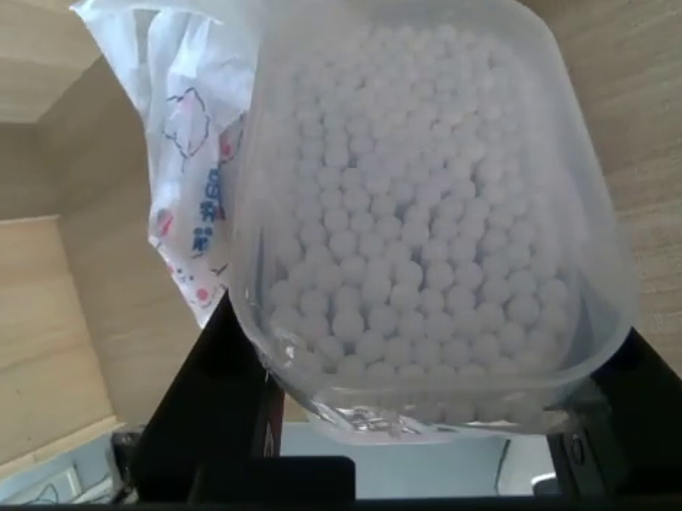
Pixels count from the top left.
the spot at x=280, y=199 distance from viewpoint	3.6 inches
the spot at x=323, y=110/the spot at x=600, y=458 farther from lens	the spot at x=323, y=110
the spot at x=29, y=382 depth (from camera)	25.9 inches
